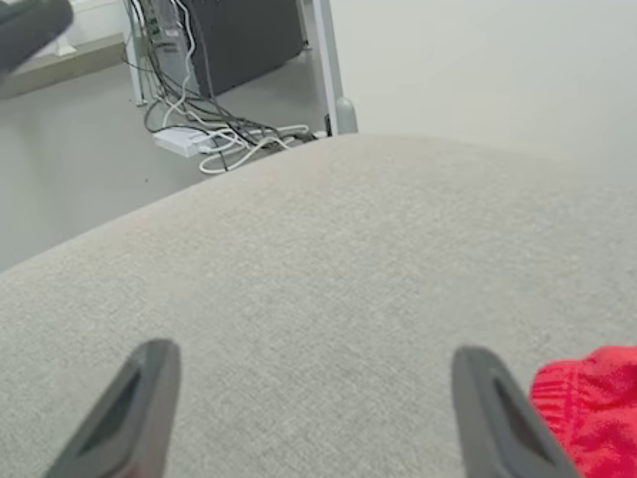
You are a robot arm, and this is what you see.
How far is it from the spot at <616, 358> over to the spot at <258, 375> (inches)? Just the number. 6.3
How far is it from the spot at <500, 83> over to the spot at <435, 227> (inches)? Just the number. 21.0
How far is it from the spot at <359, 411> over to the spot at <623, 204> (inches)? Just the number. 9.3
